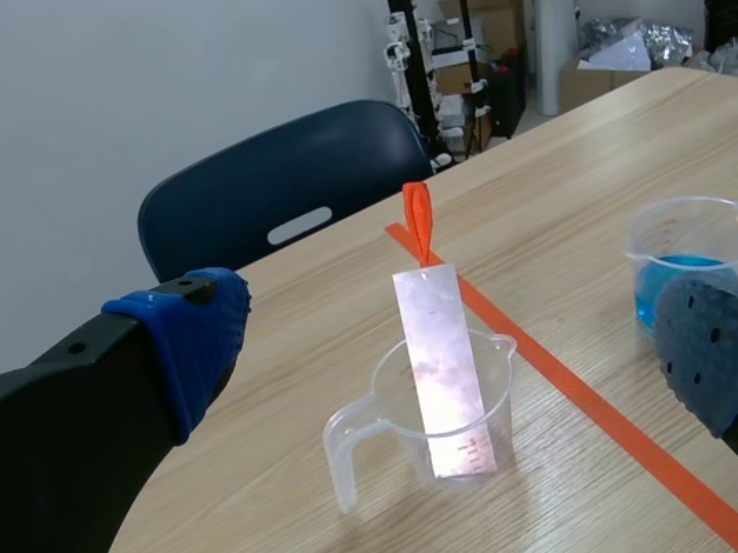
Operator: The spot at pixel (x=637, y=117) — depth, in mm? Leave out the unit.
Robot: 730
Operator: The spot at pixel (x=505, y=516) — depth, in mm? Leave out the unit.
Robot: 352
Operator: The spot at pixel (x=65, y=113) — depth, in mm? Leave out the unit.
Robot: 1069
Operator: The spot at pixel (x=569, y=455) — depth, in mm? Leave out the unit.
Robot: 373
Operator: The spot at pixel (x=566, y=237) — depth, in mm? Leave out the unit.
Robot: 568
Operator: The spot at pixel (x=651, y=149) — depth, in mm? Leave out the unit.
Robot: 657
